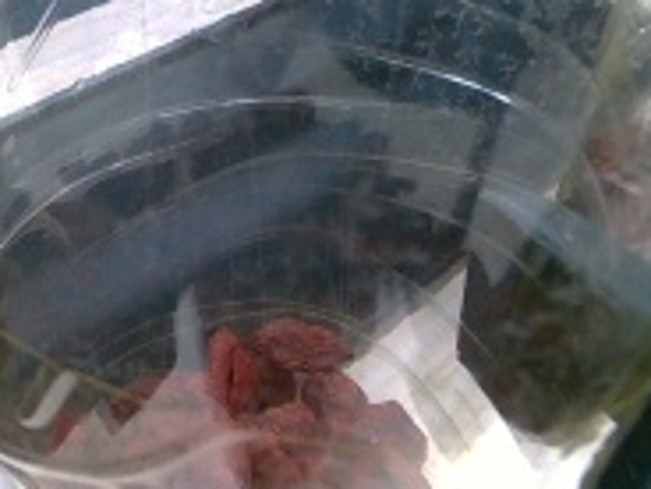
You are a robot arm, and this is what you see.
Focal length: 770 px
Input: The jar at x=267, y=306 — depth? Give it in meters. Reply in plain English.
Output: In this image, the depth of the jar at x=267, y=306 is roughly 0.061 meters.
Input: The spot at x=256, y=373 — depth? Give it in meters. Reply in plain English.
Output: In this image, the depth of the spot at x=256, y=373 is roughly 0.064 meters.
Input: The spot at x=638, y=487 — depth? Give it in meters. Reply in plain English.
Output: In this image, the depth of the spot at x=638, y=487 is roughly 0.088 meters.
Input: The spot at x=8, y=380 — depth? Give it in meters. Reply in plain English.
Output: In this image, the depth of the spot at x=8, y=380 is roughly 0.064 meters.
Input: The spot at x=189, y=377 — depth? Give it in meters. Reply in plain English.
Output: In this image, the depth of the spot at x=189, y=377 is roughly 0.063 meters.
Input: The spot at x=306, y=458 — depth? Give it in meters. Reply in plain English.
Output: In this image, the depth of the spot at x=306, y=458 is roughly 0.067 meters.
